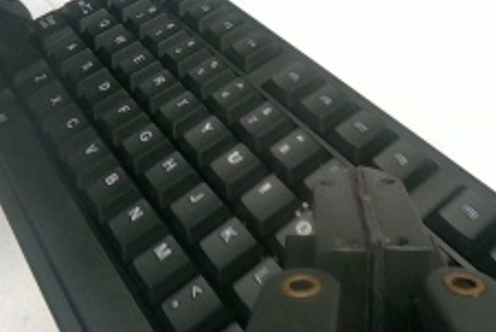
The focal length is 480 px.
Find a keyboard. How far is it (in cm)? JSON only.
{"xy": [161, 130], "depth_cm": 18.6}
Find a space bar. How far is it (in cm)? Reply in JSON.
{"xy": [71, 256], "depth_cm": 15.3}
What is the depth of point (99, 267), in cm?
14.9
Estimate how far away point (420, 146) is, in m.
0.162
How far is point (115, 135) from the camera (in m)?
0.181
